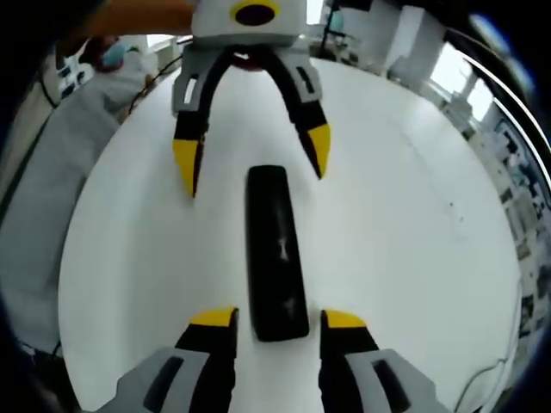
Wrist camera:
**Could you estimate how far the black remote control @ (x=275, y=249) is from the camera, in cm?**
13.1 cm

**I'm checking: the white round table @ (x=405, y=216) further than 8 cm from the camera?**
Yep

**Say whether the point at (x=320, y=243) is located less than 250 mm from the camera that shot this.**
Yep

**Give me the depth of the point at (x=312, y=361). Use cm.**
10.7 cm

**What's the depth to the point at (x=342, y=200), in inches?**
6.9 in

